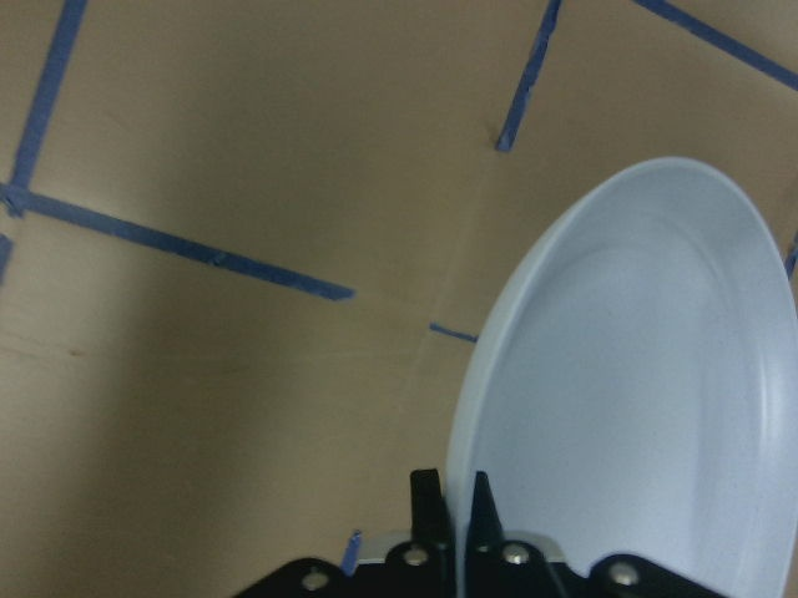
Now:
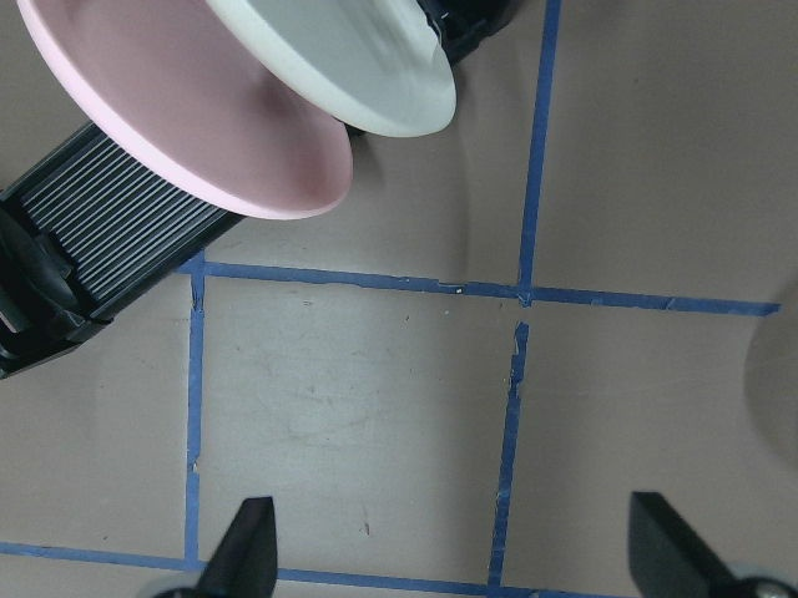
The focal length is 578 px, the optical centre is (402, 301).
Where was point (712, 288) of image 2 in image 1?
[276, 251]
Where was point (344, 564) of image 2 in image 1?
out of view
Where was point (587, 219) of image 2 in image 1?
[123, 118]
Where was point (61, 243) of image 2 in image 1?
out of view
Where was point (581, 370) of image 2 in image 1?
[81, 322]
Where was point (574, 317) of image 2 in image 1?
[81, 246]
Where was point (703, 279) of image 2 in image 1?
[267, 237]
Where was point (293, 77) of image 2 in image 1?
out of view
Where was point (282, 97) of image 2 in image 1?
out of view
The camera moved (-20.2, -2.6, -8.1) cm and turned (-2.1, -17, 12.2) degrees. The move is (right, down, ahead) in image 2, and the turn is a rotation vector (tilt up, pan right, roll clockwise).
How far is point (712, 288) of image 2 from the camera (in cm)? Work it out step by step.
Match in image 1: (276, 251)
Lens distortion: small
With the camera's turn undone = (276, 251) rotated by (2.1, 17, -12.2) degrees = (438, 240)
Parallax in x = 438 - 712 = -274 px
Pixels from centre = 438 - 402 = 36 px
Depth = (focal length * move right - pixels from centre * move ahead) / parallax = (578 * (-20.2) - 36 * (-8.1)) / (-274) = (-11675.6 - (-291.6)) / (-274) = -11384 / (-274) = 41.5 cm
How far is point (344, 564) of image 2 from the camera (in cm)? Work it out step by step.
Match in image 1: out of view, so can't triangulate
Depth ~ 45.3 cm
